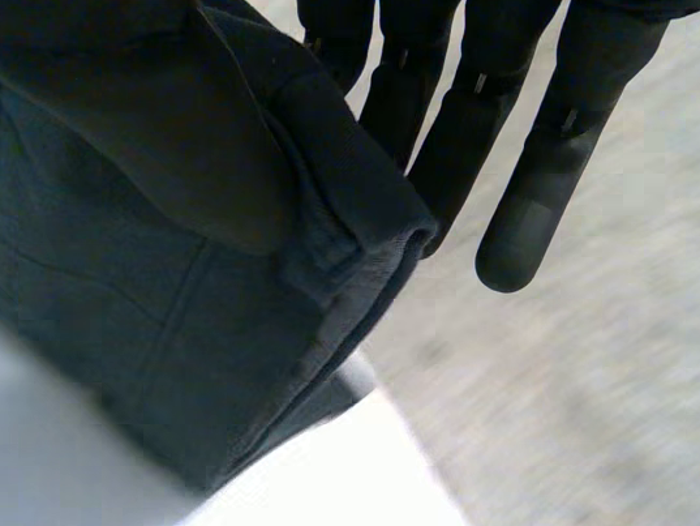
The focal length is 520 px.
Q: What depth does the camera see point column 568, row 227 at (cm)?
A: 49.4cm
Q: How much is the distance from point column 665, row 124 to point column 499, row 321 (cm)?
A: 23.7cm
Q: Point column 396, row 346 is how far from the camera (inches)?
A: 21.1in
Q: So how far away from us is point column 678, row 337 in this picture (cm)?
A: 45.4cm
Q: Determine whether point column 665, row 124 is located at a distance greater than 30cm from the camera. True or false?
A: True
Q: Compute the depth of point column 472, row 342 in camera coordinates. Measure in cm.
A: 51.2cm
